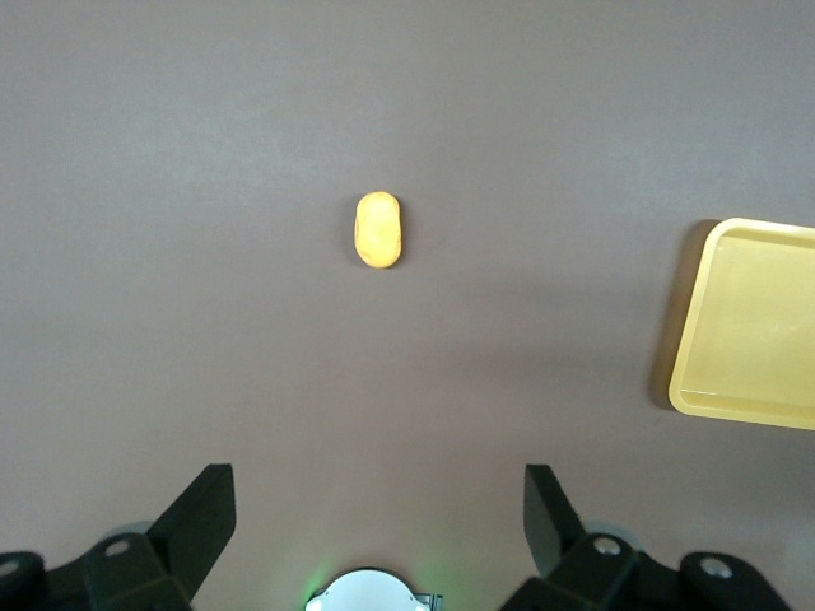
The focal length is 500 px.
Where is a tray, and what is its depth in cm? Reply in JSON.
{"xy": [745, 357], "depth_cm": 66.3}
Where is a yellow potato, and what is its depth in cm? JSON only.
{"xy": [377, 229], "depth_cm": 58.5}
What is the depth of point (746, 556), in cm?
71.7
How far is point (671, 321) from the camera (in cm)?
65.5
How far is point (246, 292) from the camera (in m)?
0.657
